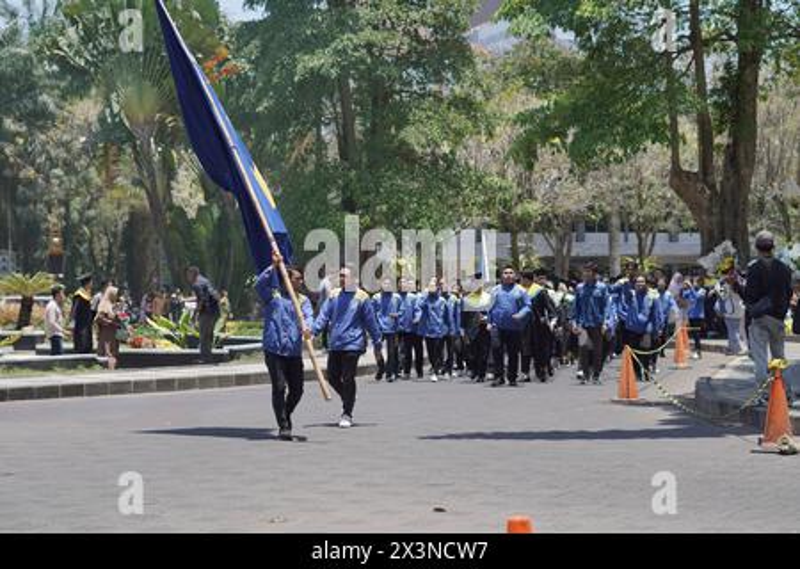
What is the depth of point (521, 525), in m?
6.711
